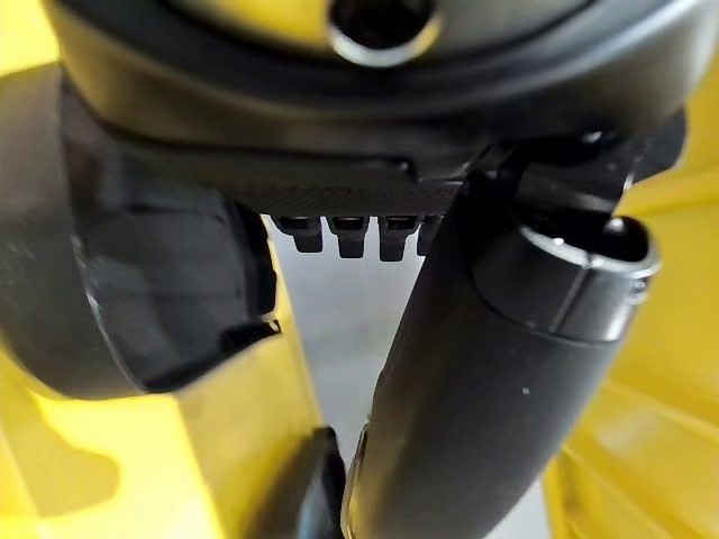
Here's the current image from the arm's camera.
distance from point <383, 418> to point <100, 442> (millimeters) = 120
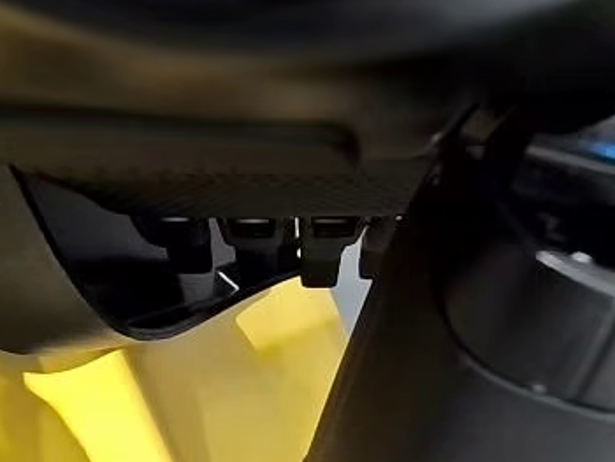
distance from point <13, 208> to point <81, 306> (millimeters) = 22
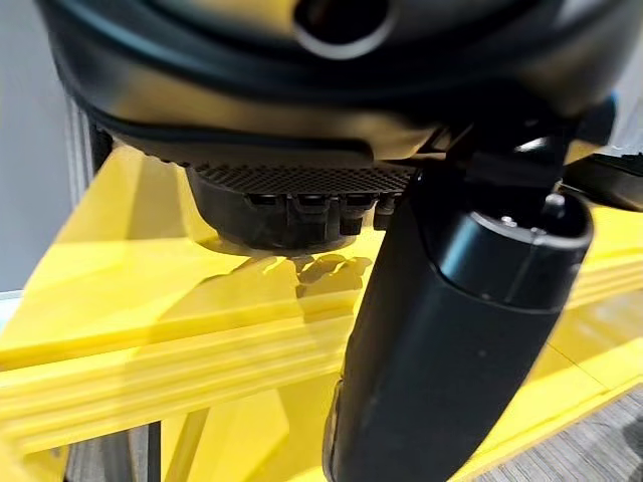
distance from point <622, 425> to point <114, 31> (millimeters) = 1072
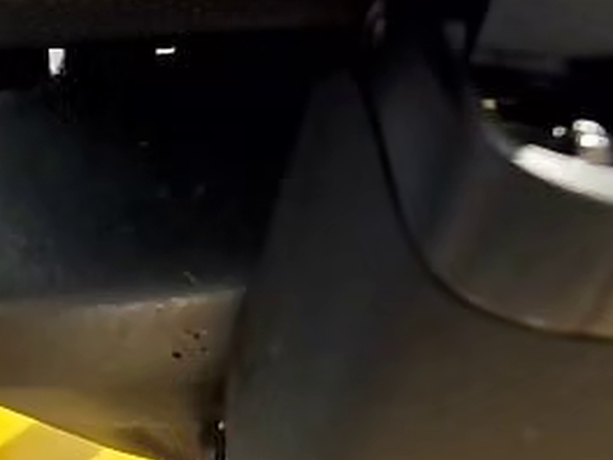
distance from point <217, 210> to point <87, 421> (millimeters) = 39
